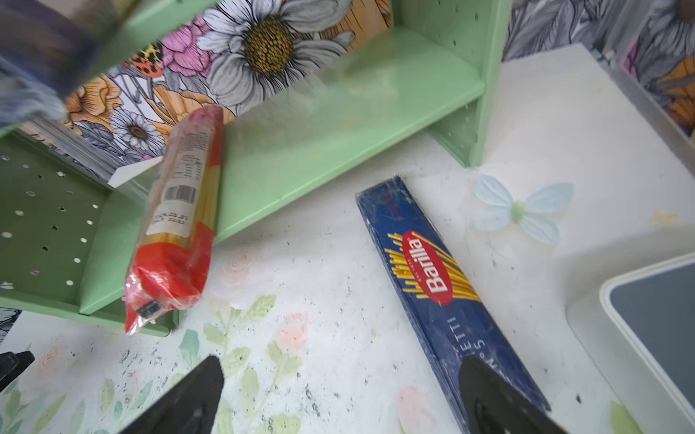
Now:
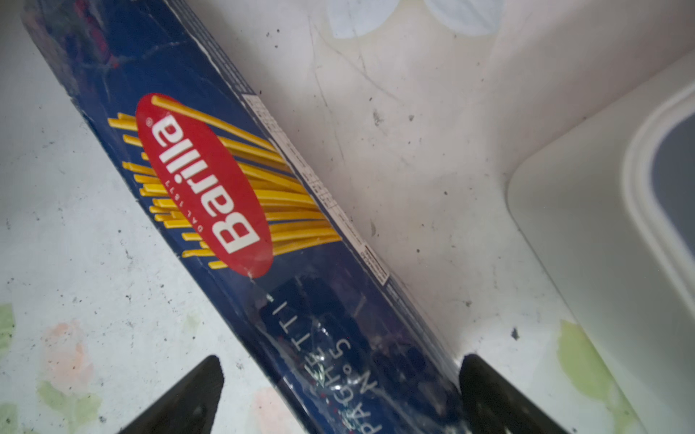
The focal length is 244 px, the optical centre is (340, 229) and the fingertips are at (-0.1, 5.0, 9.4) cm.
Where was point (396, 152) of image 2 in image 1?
[504, 280]
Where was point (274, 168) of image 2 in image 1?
[454, 267]
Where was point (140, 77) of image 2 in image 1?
[409, 225]
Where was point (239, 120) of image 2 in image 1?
[442, 248]
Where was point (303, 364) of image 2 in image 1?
[461, 345]
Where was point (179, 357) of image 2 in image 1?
[359, 351]
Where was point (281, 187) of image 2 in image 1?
[456, 274]
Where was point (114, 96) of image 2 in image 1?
[395, 228]
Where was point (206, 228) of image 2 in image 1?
[423, 280]
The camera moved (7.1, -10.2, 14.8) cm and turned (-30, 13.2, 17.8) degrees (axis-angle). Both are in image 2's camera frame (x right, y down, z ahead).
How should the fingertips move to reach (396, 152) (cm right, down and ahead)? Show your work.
In image 1: (504, 280)
Lens distortion: small, but non-square pixels can throw off triangulation
Depth ≈ 12.7 cm
Right of the camera ≈ 2.9 cm
Down from the camera ≈ -3.8 cm
Offset = (right, down, depth) - fingertips = (2.9, -3.8, 12.7) - (-0.1, 5.0, 9.4) = (3.0, -8.8, 3.3) cm
Between the fingers? no
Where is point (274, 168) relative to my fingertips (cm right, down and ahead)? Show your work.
In image 1: (454, 267)
Lens distortion: small
Corrected for the turn = (454, 267) rotated by (30, -13.2, -17.8) degrees = (384, 109)
Shift in x = 384 - 274 = 110 px
Pixels from centre = 384 - 340 = 44 px
Depth = (focal length * move right - pixels from centre * move ahead) / shift = (244 * 7.1 - 44 * 14.8) / 110 = (1732.4 - 651.2) / 110 = 1081.2 / 110 = 9.8 cm
Right of the camera ≈ -2.7 cm
Down from the camera ≈ -2.3 cm
Offset = (right, down, depth) - fingertips = (-2.7, -2.3, 9.8) - (-0.1, 5.0, 9.4) = (-2.6, -7.3, 0.4) cm
Between the fingers? no
